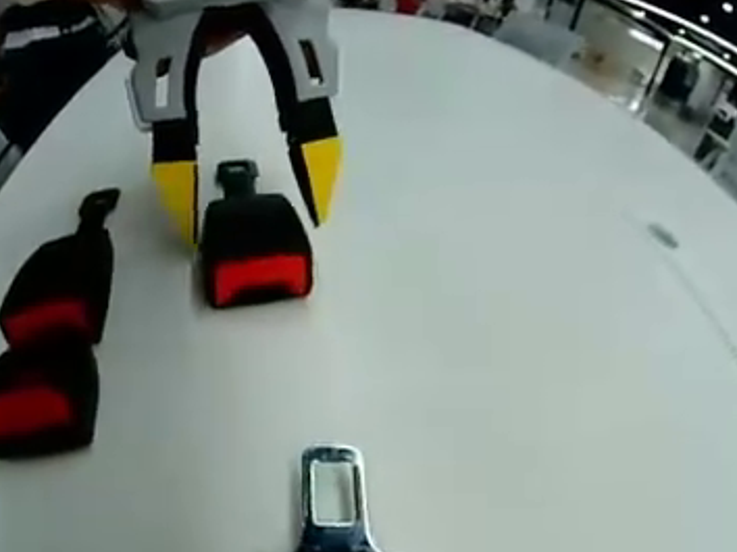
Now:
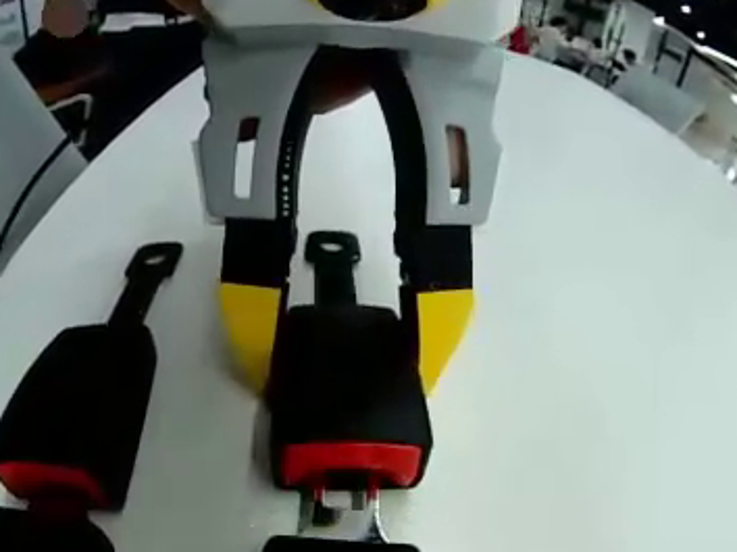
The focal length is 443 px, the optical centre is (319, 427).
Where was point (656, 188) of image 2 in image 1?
[524, 106]
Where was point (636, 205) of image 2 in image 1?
[498, 118]
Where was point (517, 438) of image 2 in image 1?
[386, 261]
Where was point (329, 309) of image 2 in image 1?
[237, 199]
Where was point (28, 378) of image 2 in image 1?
[22, 270]
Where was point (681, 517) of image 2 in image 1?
[545, 306]
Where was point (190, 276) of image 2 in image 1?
[129, 206]
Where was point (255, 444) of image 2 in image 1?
[193, 287]
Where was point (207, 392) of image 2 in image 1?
[154, 266]
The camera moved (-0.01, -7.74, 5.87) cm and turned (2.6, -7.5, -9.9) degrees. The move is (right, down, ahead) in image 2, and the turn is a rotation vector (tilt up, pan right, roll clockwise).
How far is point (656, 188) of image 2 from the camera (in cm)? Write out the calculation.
Same point in image 1: (524, 106)
Lens distortion: too large to triangulate
Depth: about 37.9 cm
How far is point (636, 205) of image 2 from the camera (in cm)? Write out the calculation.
Same point in image 1: (498, 118)
Lens distortion: too large to triangulate
Depth: about 32.8 cm
